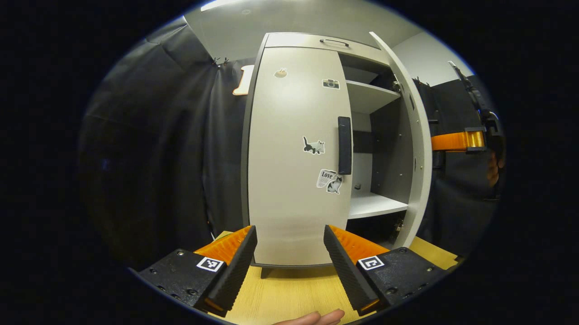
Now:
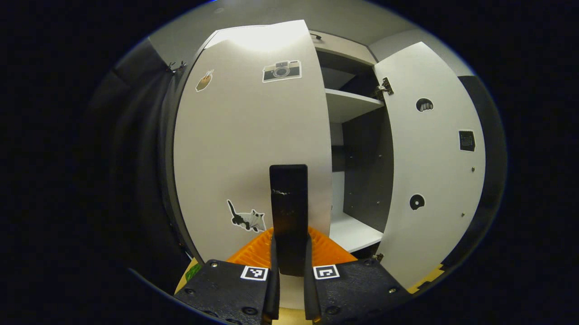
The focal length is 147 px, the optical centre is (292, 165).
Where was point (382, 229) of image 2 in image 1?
[406, 201]
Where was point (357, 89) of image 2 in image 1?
[380, 86]
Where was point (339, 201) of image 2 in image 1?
[368, 180]
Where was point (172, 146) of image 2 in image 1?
[252, 105]
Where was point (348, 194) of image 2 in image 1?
[375, 174]
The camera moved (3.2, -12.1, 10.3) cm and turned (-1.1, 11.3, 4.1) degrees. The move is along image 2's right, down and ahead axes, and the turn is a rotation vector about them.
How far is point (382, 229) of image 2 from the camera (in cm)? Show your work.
In image 1: (406, 201)
Lens distortion: too large to triangulate
Estimated depth ≈ 34.5 cm
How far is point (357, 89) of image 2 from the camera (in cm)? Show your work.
In image 1: (380, 86)
Lens distortion: too large to triangulate
Estimated depth ≈ 40.9 cm
